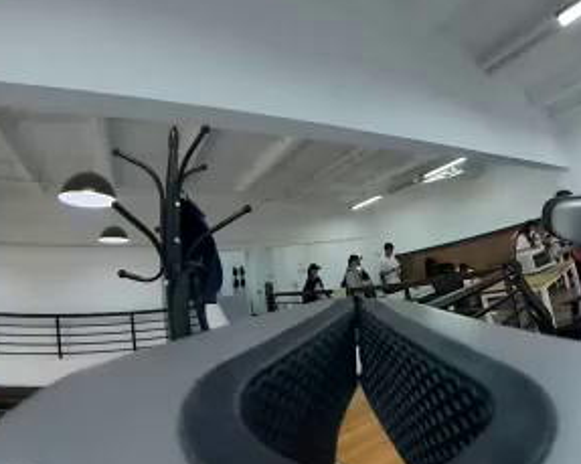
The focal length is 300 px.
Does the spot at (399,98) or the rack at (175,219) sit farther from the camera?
the spot at (399,98)

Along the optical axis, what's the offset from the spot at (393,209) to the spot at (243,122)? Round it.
-4.6 meters

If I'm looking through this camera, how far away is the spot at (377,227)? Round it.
6.2 meters

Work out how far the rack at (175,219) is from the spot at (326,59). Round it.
1.6 meters

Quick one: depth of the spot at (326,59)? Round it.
1.8 meters

